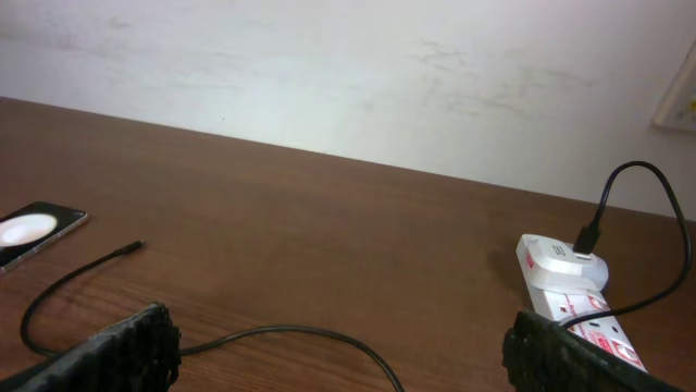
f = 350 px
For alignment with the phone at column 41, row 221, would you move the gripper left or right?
left
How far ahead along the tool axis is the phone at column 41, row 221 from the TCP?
approximately 26 centimeters
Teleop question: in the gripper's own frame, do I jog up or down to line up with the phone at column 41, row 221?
down
